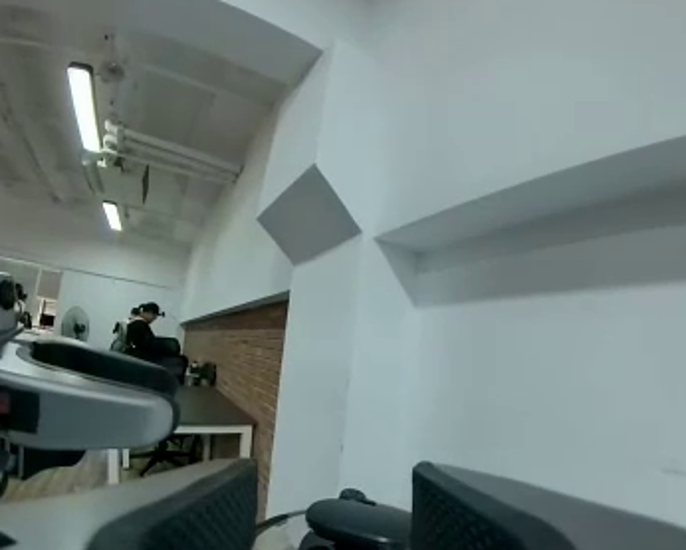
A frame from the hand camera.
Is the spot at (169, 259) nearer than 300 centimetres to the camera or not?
no

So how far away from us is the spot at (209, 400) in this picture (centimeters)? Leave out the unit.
188

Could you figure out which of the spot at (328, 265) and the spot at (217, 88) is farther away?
spot at (217, 88)

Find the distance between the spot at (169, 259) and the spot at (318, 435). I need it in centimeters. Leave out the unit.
467

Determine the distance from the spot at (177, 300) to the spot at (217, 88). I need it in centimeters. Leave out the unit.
340

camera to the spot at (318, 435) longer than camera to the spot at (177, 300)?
no

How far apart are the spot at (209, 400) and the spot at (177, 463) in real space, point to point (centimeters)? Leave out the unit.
93

